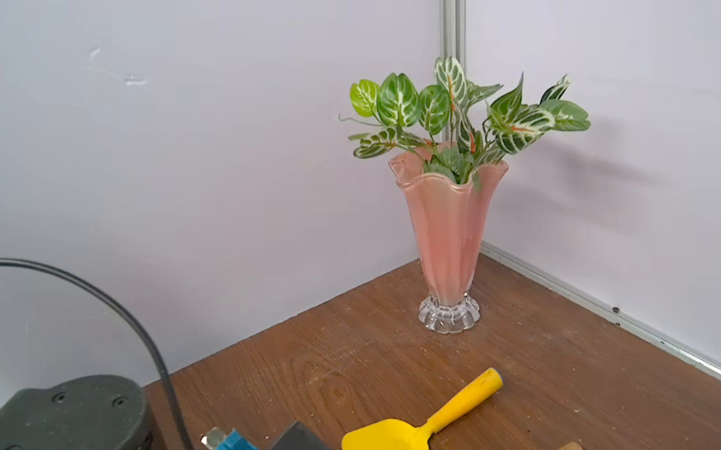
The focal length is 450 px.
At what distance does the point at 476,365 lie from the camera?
579 mm

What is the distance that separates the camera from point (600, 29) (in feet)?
1.880

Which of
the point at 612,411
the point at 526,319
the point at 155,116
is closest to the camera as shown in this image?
the point at 612,411

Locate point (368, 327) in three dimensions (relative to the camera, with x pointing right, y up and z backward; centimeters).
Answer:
(1.6, -14.9, -68.1)

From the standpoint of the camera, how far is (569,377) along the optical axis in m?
0.543

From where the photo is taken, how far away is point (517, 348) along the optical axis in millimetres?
601

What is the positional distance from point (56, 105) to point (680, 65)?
0.677m

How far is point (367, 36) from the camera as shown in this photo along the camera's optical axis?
27.20 inches

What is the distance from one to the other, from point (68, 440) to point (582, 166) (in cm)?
65.2

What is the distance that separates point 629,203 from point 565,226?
109 millimetres

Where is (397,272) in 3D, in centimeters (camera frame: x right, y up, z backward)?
(7.1, -8.3, -81.0)

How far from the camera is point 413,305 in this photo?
0.718 metres

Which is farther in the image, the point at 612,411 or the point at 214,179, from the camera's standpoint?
the point at 214,179

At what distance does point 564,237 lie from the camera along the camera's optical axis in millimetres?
697

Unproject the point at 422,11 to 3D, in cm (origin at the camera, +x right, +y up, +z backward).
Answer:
(9.7, 29.2, -72.6)

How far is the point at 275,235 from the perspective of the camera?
70.2 cm

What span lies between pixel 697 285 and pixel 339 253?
1.683 ft

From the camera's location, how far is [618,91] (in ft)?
1.874

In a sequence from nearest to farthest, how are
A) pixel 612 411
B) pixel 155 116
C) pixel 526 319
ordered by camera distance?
1. pixel 612 411
2. pixel 155 116
3. pixel 526 319

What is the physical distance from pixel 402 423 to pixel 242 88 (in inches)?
17.35

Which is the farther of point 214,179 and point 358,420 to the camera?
point 214,179

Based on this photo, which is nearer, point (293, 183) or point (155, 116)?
point (155, 116)

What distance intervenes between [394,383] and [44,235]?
448mm
